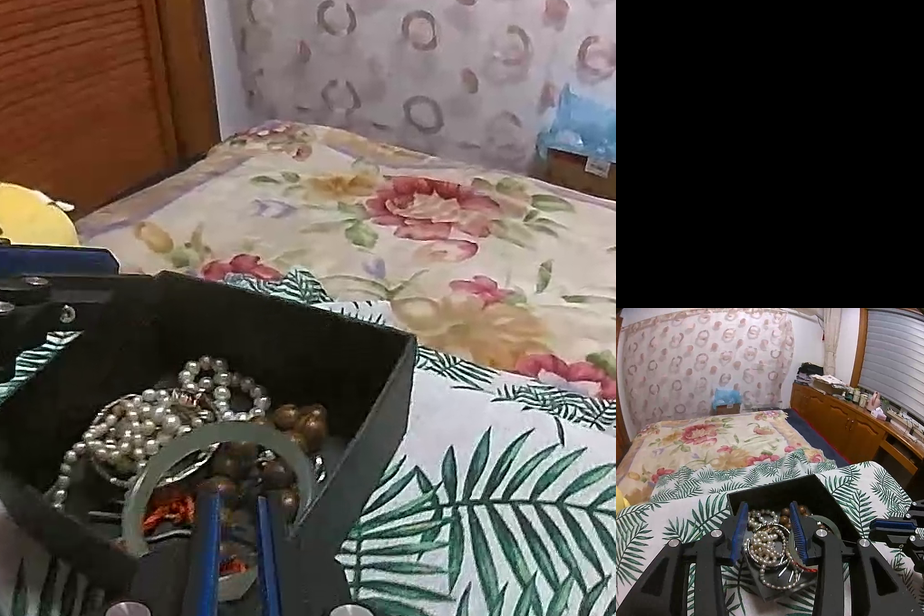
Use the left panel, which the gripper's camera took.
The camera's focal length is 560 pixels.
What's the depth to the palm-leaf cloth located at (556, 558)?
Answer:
18.6 centimeters
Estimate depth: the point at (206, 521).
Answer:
10.4 centimeters
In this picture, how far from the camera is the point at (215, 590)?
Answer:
8.4 centimeters
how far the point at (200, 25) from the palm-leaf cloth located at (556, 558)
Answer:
215.4 centimeters
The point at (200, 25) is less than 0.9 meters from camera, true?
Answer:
nope
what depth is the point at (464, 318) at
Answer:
77.4 centimeters
